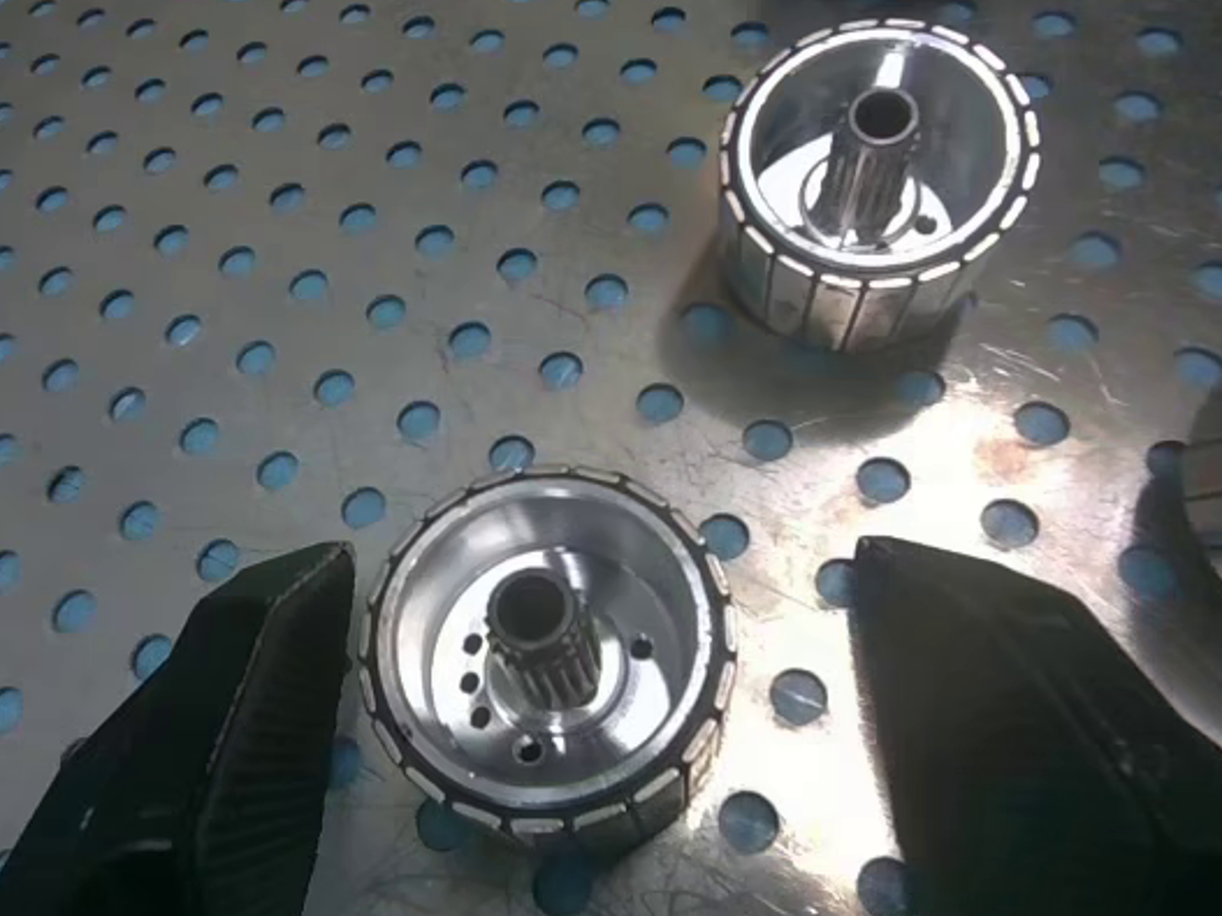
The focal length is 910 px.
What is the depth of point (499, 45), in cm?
16.3
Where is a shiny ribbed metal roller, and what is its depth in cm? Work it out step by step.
Location: (884, 142)
Opposite edges: (881, 22), (881, 344)
Size in pixels = 344 - 22 = 322 px
Actual size ≈ 3.9 cm
Distance from the camera = focal length * actual size / size in pixels = 910 * 3.9 / 322 = 11.0 cm
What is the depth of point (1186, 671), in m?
0.097
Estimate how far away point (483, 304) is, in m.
0.136
